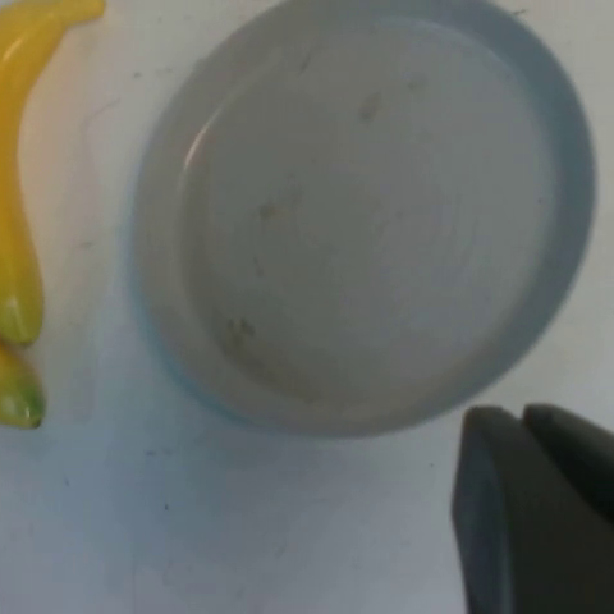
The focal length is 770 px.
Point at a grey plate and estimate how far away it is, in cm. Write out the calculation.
Pixel: (369, 205)
Edges: (132, 218), (591, 218)
Span in pixels = 591 - 132 = 459 px
Physical span: about 19.3 cm
Distance from the camera = focal length * physical span / span in pixels = 770 * 19.3 / 459 = 32.4 cm
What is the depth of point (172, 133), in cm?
36.1
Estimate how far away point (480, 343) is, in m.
0.29
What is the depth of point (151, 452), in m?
0.34
